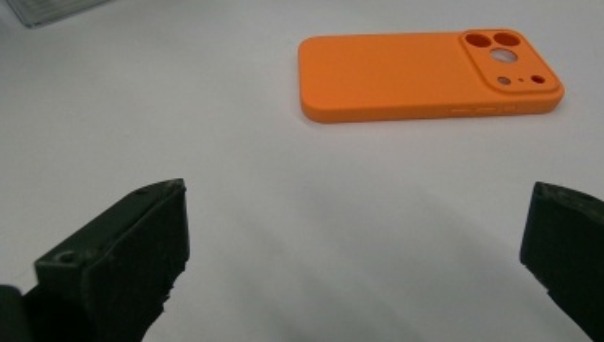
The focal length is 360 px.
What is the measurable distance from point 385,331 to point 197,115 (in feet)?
0.50

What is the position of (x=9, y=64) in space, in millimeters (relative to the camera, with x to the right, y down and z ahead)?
(-205, -75, 257)

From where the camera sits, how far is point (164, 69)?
0.24 meters

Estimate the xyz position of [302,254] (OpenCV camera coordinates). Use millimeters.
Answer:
(0, 35, 150)

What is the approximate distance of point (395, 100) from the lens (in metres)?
0.19

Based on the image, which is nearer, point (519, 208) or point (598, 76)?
point (519, 208)

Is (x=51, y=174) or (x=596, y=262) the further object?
(x=51, y=174)

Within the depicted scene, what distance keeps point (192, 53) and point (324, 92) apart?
0.365 ft

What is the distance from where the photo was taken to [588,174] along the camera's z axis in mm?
166

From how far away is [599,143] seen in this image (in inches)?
7.01

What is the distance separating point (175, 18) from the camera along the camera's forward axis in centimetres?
28.7

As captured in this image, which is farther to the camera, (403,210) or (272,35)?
(272,35)

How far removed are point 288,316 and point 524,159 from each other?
0.14 meters

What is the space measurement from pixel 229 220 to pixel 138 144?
0.08m

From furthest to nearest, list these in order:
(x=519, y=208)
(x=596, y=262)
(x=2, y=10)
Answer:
(x=2, y=10) → (x=519, y=208) → (x=596, y=262)

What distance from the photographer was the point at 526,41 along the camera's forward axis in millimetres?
219

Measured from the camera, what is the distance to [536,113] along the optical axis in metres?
0.20

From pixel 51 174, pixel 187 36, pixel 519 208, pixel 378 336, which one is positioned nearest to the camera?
pixel 378 336

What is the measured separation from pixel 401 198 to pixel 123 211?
0.12 metres

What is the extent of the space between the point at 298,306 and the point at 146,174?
10.4 cm

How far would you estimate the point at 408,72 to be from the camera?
0.21 m

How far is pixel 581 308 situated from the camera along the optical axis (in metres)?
0.07

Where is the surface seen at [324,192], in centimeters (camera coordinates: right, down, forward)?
(1.1, 1.0, 17.0)
